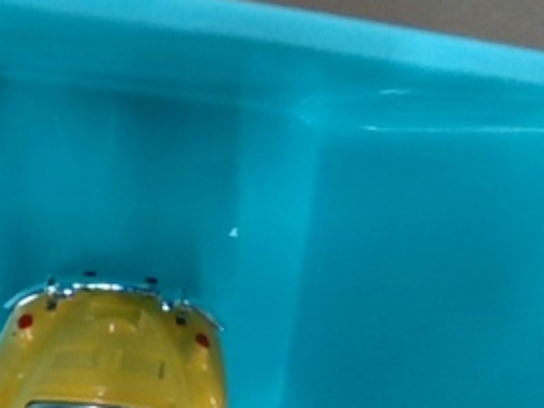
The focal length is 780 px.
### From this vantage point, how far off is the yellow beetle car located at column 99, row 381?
5.3 in

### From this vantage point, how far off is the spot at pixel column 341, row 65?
4.6 in

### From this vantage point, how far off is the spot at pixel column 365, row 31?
4.1 in

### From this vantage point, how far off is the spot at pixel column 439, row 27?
8.3 in

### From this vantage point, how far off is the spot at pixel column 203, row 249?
7.6 in

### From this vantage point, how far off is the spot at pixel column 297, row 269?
8.1 in

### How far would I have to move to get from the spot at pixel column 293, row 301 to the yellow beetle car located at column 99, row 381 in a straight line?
3.2 in

